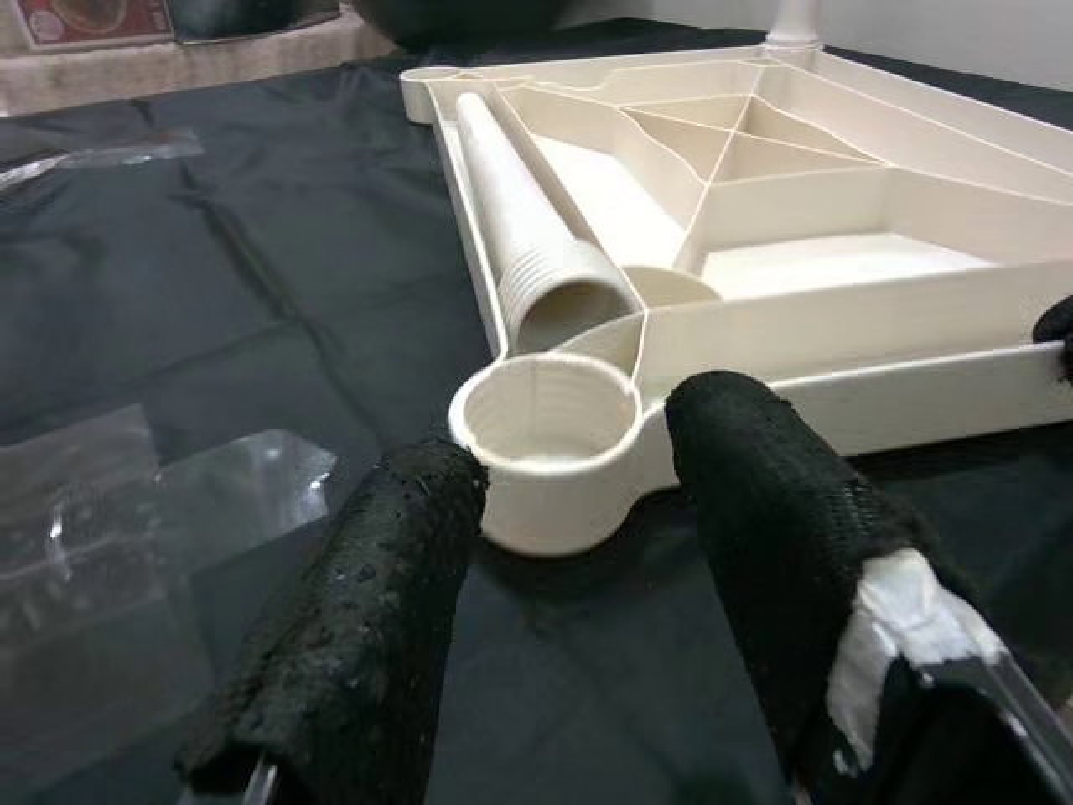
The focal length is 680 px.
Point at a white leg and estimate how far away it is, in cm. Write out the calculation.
Location: (795, 32)
Edges: (773, 25), (817, 25)
Apparent size = 817 - 773 = 44 px
Physical size ≈ 3.4 cm
Depth = focal length * physical size / apparent size = 680 * 3.4 / 44 = 52.5 cm
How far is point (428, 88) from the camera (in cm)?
50.1
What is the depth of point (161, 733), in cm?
15.2
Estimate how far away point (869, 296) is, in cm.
21.8
